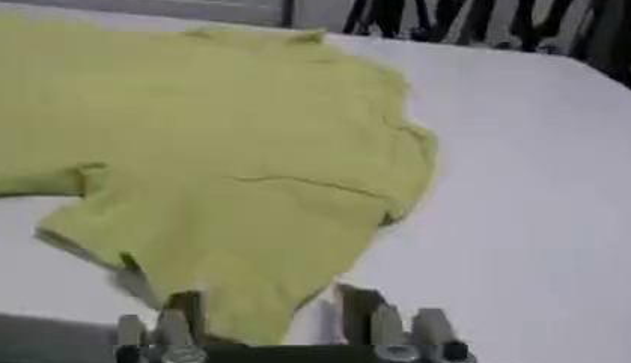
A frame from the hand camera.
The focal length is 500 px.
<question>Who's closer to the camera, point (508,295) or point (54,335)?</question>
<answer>point (54,335)</answer>
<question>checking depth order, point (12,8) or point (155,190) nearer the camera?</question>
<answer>point (155,190)</answer>
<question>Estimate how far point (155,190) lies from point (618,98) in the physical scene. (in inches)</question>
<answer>21.4</answer>
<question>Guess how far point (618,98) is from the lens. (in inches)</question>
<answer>23.6</answer>
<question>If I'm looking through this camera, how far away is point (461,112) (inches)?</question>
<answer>19.6</answer>
